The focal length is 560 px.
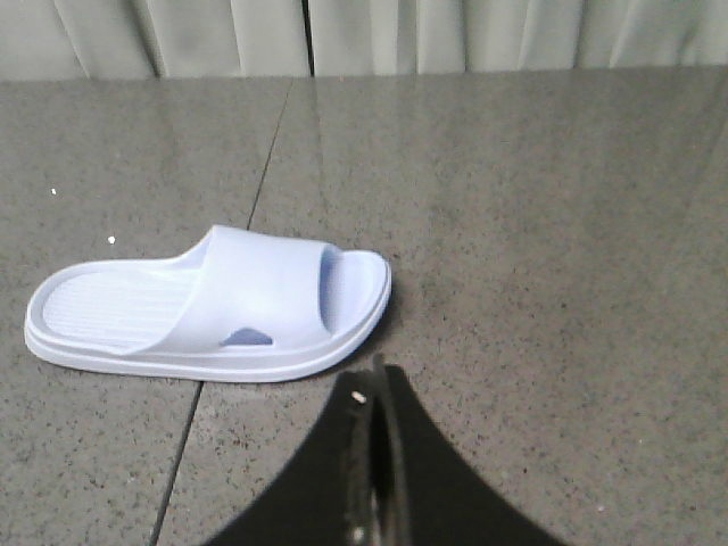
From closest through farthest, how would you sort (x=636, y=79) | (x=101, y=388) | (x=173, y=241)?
(x=101, y=388), (x=173, y=241), (x=636, y=79)

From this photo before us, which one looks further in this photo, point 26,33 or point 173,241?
point 26,33

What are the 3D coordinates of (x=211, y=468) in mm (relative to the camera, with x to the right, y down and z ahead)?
(-81, 113, 306)

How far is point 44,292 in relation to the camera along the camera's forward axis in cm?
37.7

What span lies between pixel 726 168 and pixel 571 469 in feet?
1.194

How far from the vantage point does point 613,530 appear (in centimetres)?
27.4

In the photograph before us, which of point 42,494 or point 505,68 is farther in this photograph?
point 505,68

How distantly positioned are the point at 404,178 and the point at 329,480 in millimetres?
461

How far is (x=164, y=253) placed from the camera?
17.69 inches

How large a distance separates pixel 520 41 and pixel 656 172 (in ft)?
0.852

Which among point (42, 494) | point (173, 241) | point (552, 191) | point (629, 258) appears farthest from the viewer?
point (552, 191)

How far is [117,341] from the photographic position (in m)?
0.349

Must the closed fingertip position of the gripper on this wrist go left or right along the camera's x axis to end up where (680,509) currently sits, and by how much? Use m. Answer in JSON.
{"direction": "right", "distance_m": 0.156}

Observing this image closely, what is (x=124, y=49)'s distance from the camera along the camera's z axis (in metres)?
0.707

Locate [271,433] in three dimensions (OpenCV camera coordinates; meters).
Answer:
(-0.051, 0.099, 0.321)

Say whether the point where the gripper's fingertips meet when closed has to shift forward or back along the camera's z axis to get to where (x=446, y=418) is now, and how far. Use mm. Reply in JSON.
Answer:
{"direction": "forward", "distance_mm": 208}

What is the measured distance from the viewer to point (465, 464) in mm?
79

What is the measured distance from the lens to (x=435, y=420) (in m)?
0.323

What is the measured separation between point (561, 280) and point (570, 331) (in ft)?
0.166

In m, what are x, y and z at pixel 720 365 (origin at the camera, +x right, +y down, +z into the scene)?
(0.221, 0.065, 0.347)

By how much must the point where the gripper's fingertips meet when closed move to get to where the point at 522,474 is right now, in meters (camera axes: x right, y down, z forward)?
(0.082, 0.081, 0.181)

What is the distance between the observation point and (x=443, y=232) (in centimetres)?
45.6

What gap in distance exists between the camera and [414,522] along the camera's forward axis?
6.4 cm

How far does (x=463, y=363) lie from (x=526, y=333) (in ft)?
0.165

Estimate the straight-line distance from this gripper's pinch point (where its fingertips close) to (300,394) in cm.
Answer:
23.3

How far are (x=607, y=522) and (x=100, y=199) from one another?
1.523 feet

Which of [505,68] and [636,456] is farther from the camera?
[505,68]
